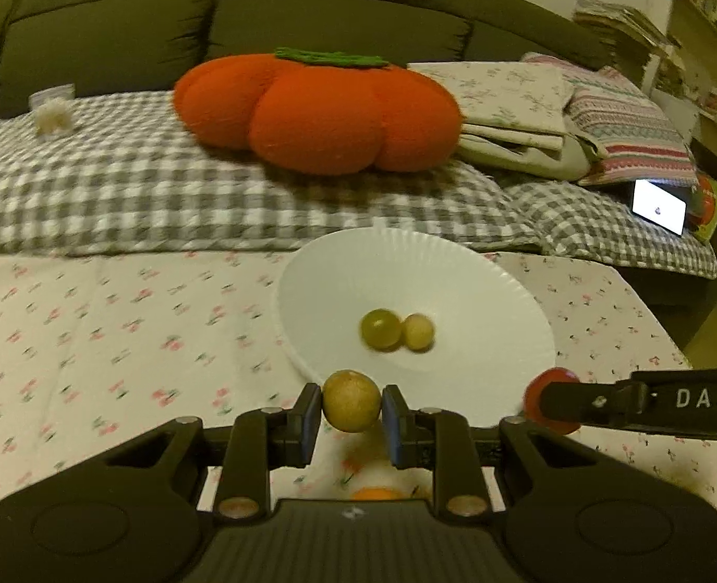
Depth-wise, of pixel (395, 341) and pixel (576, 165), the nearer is pixel (395, 341).
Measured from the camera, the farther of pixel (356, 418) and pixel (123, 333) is pixel (123, 333).
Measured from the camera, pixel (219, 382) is 24 centimetres away.
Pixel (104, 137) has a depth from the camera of 39 centimetres.
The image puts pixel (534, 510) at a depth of 5 centimetres.
